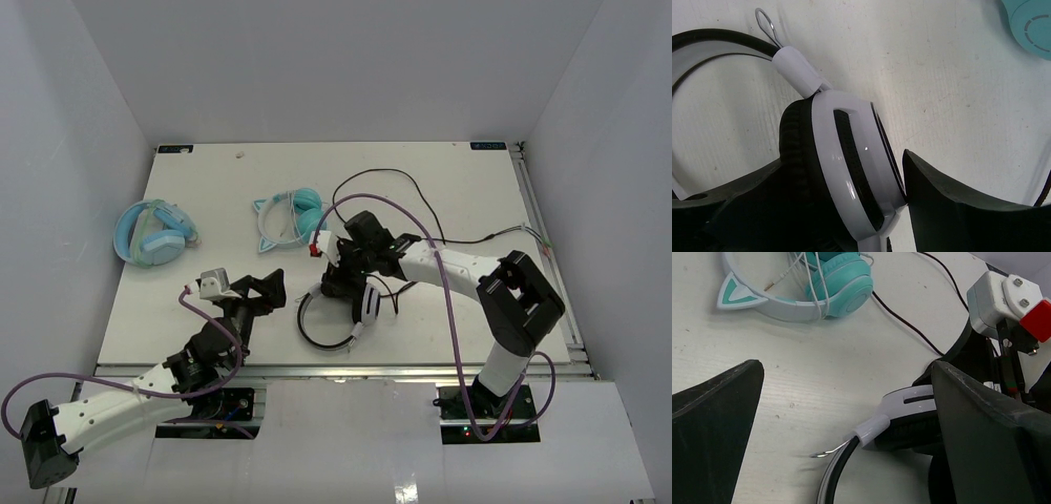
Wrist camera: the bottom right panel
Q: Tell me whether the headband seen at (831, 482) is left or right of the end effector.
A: Left, that's it.
